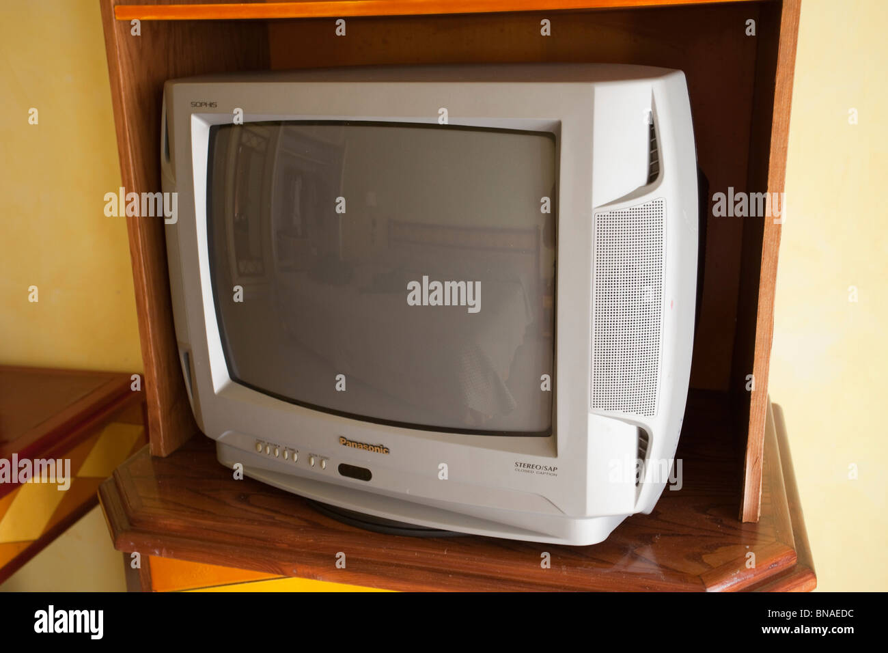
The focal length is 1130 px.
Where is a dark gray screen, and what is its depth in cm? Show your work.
Pixel: (389, 271)
Edge pixels: (207, 199), (551, 332)
Size in pixels = sqrt((551 - 207)^2 + (332 - 199)^2) = 369 px
Actual size: about 40.6 cm
Distance = focal length * actual size / size in pixels = 1130 * 40.6 / 369 = 124.3 cm
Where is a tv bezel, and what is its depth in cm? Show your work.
Pixel: (579, 197)
Edge pixels: (166, 121), (677, 428)
Size in pixels = sqrt((677 - 166)^2 + (428 - 121)^2) = 596 px
Actual size: about 64.7 cm
Distance = focal length * actual size / size in pixels = 1130 * 64.7 / 596 = 122.7 cm
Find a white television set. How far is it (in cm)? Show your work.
Pixel: (440, 286)
Edge pixels: (169, 219), (689, 357)
Size in pixels = sqrt((689 - 169)^2 + (357 - 219)^2) = 538 px
Actual size: about 58.6 cm
Distance = focal length * actual size / size in pixels = 1130 * 58.6 / 538 = 123.1 cm
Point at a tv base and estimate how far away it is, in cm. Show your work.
Pixel: (422, 508)
Edge pixels: (219, 458), (603, 540)
Size in pixels = sqrt((603 - 219)^2 + (540 - 458)^2) = 393 px
Actual size: about 44.9 cm
Distance = focal length * actual size / size in pixels = 1130 * 44.9 / 393 = 129.1 cm
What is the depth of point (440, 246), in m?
1.208
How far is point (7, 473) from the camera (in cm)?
153.2
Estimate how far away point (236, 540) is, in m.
1.309
